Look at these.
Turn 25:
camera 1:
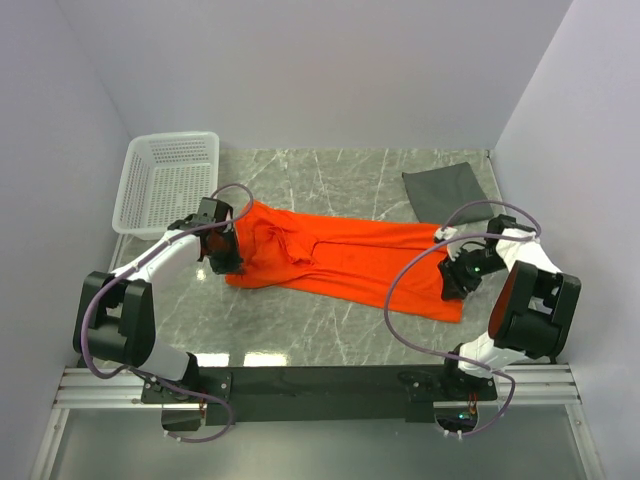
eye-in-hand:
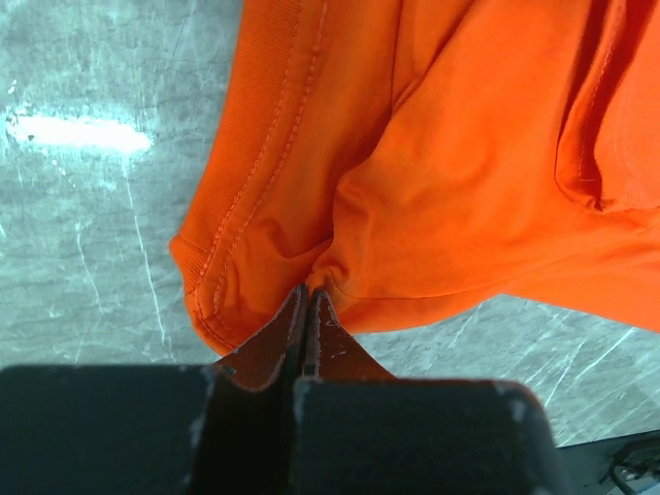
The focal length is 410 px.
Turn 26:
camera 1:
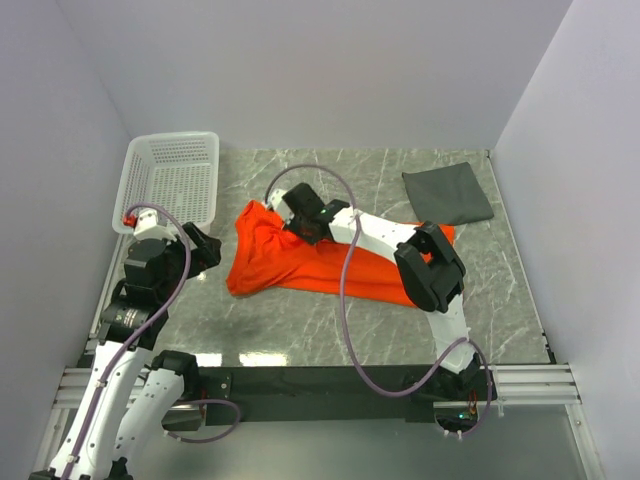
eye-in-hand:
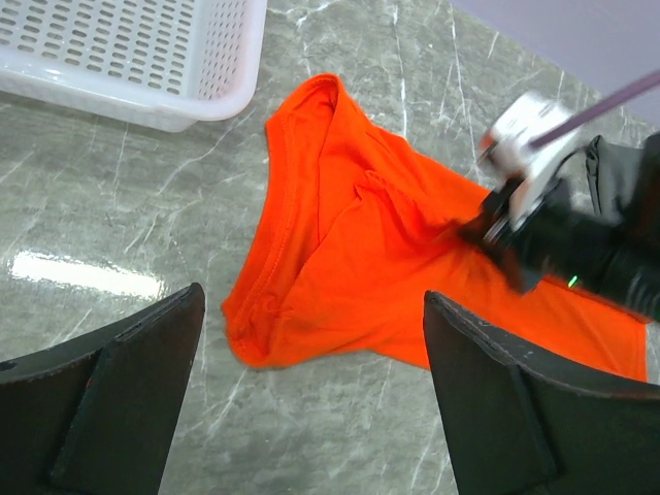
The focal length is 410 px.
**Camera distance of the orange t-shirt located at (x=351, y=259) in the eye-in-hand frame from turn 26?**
392 mm

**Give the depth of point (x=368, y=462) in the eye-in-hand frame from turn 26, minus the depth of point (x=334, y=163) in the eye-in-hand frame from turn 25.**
207 mm

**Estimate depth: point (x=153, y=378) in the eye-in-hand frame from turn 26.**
108 mm

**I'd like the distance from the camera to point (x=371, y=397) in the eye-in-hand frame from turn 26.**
386 mm

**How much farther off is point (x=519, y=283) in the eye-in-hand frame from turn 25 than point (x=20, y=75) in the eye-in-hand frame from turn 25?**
101 mm

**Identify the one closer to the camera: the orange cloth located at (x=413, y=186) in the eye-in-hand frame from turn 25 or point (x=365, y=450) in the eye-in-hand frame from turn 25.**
point (x=365, y=450) in the eye-in-hand frame from turn 25

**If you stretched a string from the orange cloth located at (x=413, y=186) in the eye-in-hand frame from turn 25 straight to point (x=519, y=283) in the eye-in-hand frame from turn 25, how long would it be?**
102 mm

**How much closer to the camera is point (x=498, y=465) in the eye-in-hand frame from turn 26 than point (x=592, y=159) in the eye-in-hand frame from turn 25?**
96 mm

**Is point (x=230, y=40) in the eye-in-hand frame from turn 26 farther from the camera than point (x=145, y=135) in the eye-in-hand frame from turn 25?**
yes

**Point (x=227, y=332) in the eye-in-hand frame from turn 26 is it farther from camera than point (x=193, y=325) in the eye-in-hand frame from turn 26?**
yes

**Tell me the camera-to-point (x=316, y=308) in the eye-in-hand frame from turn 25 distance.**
121 mm

